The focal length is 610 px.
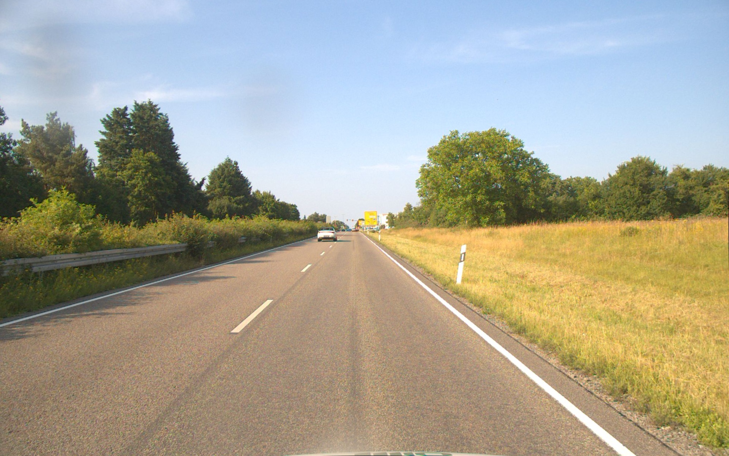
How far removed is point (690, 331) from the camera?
390 inches

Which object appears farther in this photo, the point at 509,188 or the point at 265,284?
the point at 509,188

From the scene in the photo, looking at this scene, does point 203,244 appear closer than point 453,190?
Yes

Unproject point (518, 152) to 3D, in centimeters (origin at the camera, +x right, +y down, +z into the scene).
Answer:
(1412, -647, 5842)

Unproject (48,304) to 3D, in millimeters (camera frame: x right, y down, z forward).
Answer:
(-6032, 1440, 11481)

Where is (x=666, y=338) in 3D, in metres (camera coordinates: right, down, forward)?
(4.17, 1.53, 8.63)

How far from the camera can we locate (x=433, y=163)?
60.9m

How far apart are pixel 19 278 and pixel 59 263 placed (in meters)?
1.81

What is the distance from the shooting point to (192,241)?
2437cm

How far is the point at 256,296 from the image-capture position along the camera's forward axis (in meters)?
13.2

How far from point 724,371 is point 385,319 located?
16.8 feet

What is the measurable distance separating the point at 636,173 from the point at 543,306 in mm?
57958

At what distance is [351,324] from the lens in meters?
9.60

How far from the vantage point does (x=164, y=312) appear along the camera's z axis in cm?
1071

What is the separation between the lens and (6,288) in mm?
10684

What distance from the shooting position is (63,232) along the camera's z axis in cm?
1449

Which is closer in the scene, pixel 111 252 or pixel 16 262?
pixel 16 262

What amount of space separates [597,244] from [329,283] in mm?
13571

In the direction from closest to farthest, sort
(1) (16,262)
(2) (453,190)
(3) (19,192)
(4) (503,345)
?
(4) (503,345) → (1) (16,262) → (3) (19,192) → (2) (453,190)

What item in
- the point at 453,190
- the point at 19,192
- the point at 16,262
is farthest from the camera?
the point at 453,190

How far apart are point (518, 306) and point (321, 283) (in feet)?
23.5

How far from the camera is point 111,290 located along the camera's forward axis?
14.5 metres

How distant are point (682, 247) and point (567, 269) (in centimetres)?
372
